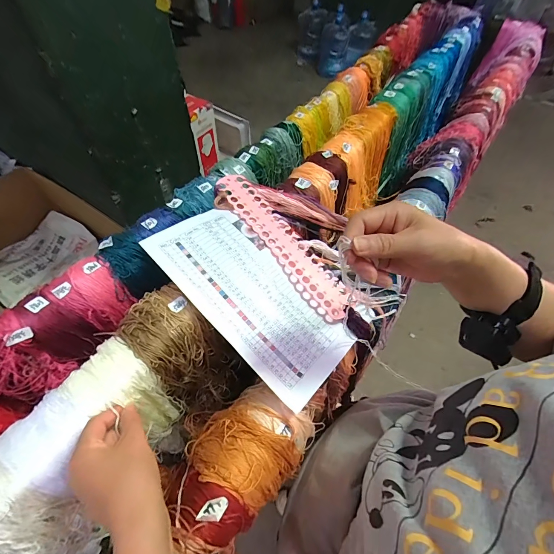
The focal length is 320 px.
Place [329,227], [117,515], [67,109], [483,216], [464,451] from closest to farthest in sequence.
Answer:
1. [464,451]
2. [117,515]
3. [329,227]
4. [67,109]
5. [483,216]

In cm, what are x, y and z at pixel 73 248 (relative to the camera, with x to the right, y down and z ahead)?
(-92.9, -12.9, 144.0)

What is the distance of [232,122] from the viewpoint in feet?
5.26

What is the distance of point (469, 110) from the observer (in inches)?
39.29

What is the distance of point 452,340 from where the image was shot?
5.206ft

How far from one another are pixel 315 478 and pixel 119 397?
0.860 ft

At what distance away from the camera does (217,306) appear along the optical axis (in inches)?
16.19

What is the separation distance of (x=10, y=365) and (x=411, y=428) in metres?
0.53

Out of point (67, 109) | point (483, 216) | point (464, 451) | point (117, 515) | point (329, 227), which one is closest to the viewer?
point (464, 451)

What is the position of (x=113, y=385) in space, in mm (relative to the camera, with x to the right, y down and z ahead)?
(-184, 122, 357)

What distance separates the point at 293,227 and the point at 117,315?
34.4 centimetres

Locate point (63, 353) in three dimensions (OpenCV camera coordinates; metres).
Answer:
(-0.342, 0.122, 0.504)

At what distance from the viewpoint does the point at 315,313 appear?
464mm

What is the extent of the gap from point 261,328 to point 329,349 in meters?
0.10

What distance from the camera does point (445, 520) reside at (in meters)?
0.19

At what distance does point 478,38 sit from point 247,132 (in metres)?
1.09

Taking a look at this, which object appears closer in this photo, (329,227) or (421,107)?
(329,227)

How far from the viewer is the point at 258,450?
35.5 cm

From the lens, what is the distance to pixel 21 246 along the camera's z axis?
4.963 ft

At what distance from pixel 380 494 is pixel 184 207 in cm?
55.6

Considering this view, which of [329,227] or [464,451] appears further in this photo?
[329,227]

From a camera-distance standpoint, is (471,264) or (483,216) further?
(483,216)

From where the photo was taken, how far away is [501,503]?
7.11 inches
